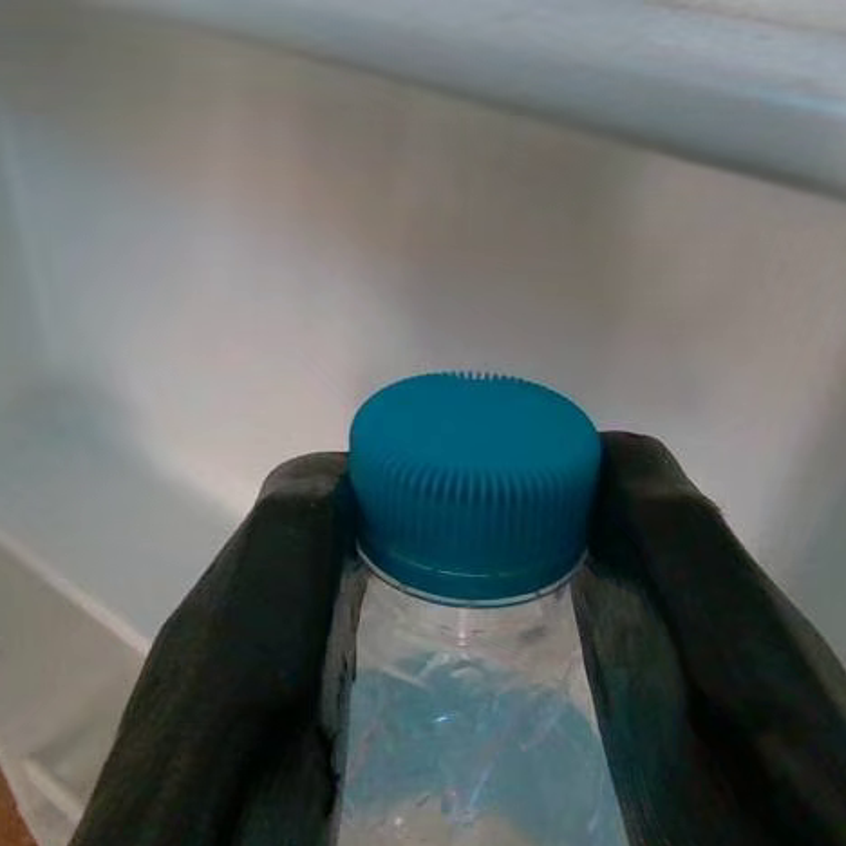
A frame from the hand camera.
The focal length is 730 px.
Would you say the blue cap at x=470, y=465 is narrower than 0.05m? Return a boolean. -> true
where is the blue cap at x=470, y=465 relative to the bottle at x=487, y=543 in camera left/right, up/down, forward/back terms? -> 0.002m left; 0.008m up; 0.001m forward
